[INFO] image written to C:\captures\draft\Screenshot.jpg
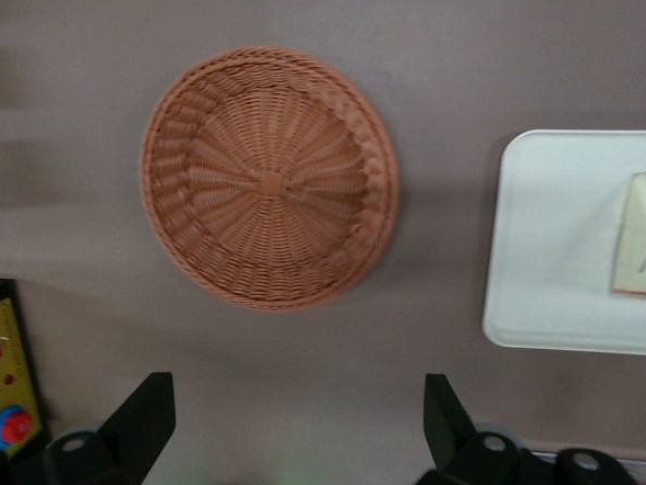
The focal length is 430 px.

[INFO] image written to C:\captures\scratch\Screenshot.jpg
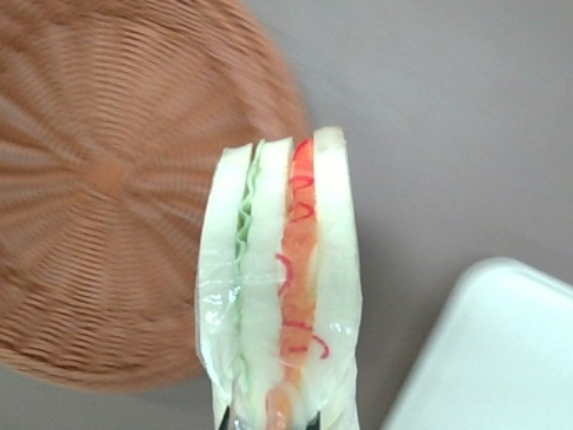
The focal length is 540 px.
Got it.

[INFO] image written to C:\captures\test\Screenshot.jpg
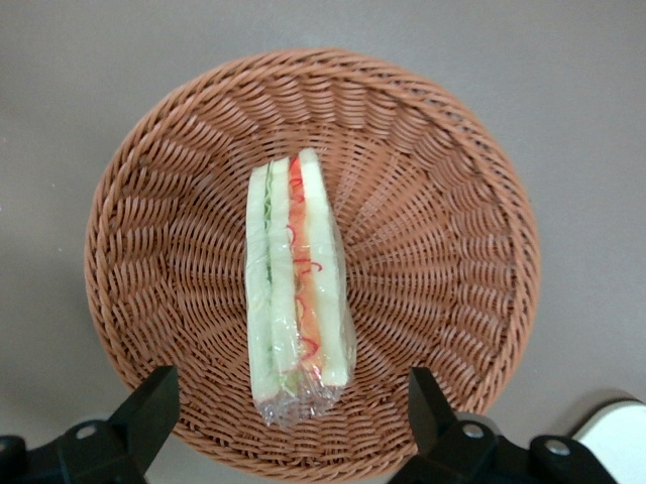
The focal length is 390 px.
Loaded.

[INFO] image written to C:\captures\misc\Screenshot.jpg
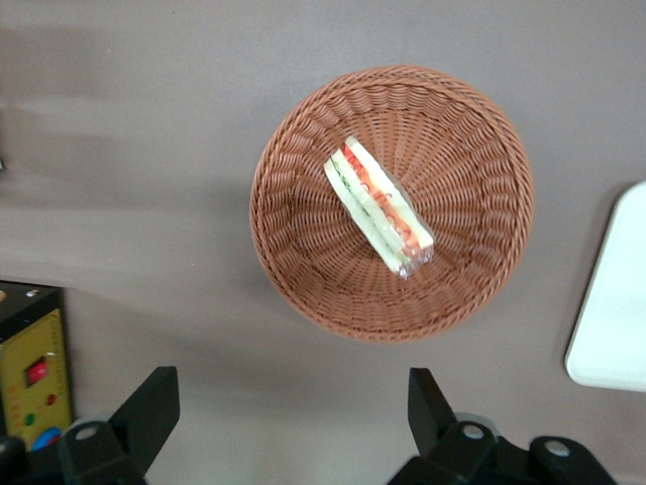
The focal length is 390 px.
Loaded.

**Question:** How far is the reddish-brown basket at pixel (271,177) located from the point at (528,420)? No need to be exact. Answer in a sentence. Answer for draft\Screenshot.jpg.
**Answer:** The reddish-brown basket at pixel (271,177) and the point at (528,420) sit about 47 cm from each other.

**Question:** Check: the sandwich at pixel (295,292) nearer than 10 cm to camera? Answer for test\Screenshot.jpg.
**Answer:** nope

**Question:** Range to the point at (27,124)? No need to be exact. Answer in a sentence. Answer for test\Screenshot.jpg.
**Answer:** Measured from the camera, the point at (27,124) is 29 cm away.

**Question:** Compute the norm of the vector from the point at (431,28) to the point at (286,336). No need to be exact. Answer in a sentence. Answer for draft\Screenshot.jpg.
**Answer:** The estimated distance from the point at (286,336) to the point at (431,28) is 42 cm.

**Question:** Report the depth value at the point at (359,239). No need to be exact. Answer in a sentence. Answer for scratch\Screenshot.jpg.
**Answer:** In camera coordinates, the point at (359,239) has a depth of 39 cm.

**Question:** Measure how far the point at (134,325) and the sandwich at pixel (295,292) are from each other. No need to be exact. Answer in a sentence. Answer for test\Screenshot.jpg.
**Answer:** distance from the point at (134,325) to the sandwich at pixel (295,292) is roughly 15 cm

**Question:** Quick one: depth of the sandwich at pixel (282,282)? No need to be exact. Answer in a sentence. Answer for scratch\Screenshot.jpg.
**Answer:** The distance between the lens and the sandwich at pixel (282,282) is 14 cm.

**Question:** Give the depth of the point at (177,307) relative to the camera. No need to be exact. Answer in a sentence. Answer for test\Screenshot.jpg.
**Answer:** Relative to the camera, the point at (177,307) sits at a depth of 31 cm.

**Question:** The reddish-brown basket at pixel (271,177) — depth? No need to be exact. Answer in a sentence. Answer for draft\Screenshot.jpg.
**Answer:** The reddish-brown basket at pixel (271,177) has a depth from the camera of 51 cm.

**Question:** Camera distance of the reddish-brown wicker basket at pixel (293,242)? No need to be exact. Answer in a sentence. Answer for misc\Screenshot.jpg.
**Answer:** Measured from the camera, the reddish-brown wicker basket at pixel (293,242) is 46 cm away.

